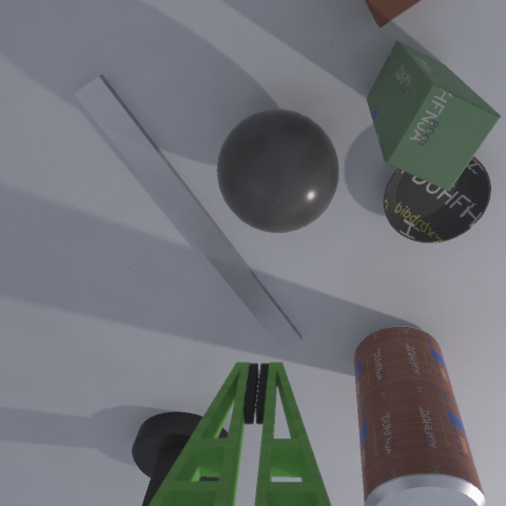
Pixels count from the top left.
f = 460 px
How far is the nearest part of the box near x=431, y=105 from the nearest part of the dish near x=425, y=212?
1.5 cm.
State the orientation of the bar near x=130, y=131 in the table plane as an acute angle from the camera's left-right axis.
57 deg.
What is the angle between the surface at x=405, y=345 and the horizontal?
90 deg.
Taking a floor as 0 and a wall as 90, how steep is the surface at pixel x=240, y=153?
50 deg.
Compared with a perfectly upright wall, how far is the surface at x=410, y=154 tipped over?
90 deg.
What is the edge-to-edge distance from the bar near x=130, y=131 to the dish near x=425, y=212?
10.0 cm.
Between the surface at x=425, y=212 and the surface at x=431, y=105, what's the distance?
13.0 cm.
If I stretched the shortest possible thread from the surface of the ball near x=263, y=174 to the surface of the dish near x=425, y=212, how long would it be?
3.3 cm.
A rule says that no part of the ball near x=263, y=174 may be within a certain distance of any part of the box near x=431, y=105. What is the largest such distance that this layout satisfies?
2.3 cm.
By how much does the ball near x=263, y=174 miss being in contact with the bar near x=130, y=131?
3.7 cm.
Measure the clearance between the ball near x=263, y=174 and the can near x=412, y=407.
11.8 cm.
